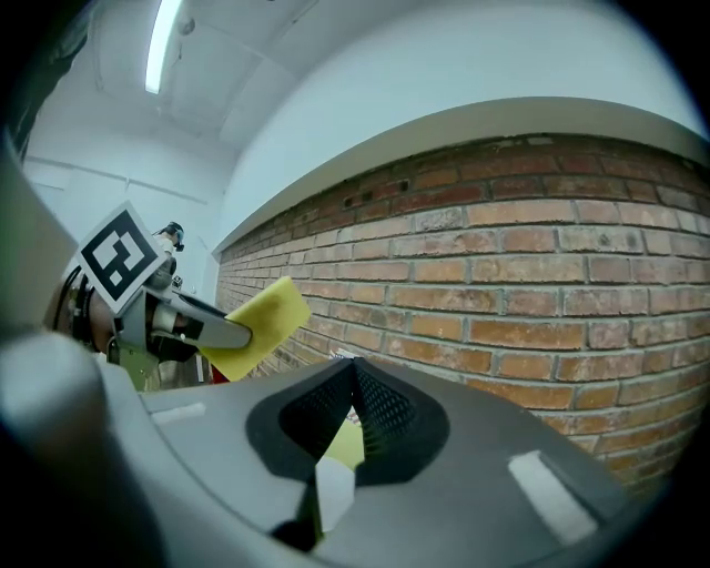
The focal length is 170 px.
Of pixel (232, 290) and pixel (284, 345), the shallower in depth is pixel (284, 345).
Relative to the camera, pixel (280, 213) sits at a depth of 84 centimeters.
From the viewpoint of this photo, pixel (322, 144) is 43 centimeters away.
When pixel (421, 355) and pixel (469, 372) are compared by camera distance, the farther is pixel (421, 355).
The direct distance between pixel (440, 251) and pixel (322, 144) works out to 46 centimeters.
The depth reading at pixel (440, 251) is 33 centimeters.
